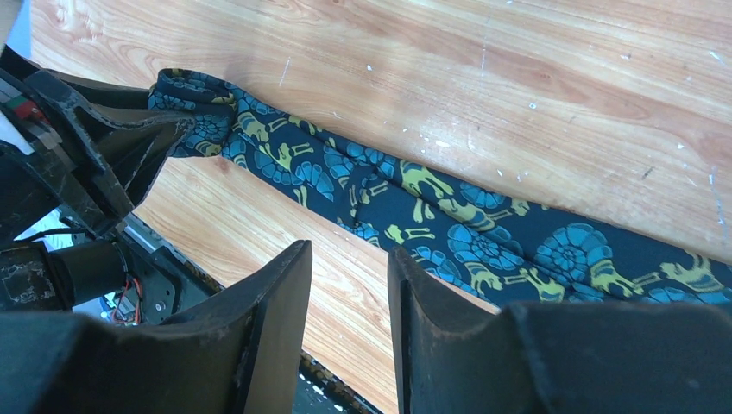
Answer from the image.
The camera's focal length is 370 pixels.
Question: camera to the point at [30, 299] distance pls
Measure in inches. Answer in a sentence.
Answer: The point at [30, 299] sits about 12.7 inches away.

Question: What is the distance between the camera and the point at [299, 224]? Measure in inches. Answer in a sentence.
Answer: It's 11.7 inches away.

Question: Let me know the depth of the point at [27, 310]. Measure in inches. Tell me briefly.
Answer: Looks like 12.5 inches.

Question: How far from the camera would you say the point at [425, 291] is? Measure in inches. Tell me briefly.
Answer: About 3.6 inches.

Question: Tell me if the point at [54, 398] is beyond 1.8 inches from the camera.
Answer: No

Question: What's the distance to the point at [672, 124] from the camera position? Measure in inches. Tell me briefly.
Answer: Close to 6.8 inches.

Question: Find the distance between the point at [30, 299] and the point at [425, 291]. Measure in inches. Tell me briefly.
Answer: Roughly 15.3 inches in a straight line.

